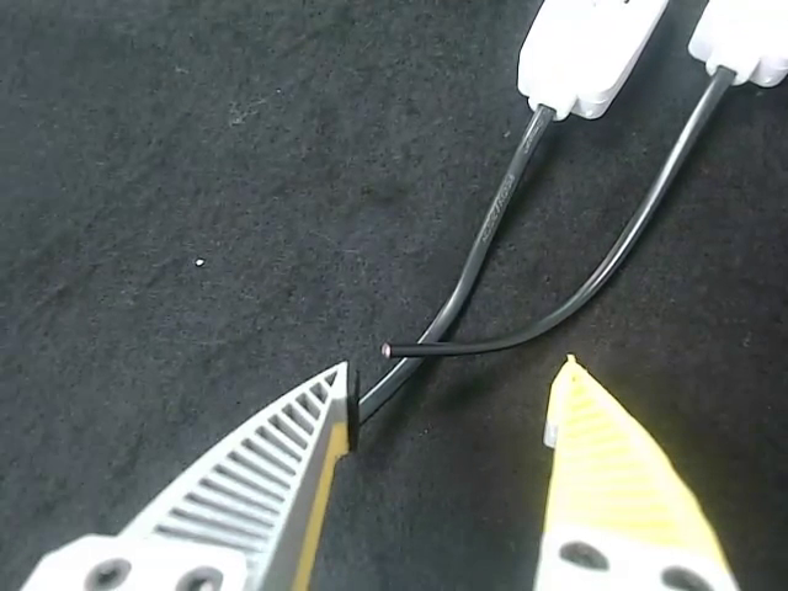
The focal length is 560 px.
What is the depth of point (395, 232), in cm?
16.8
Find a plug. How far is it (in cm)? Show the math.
Pixel: (584, 46)
Edge pixels: (535, 22), (631, 70)
Span in the image = sqrt((631 - 535)**2 + (70 - 22)**2) = 107 px
Real span ~ 3.0 cm
Depth = focal length * real span / span in the image = 560 * 3.0 / 107 = 15.7 cm
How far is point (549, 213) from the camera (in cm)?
16.1
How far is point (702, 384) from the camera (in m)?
0.143
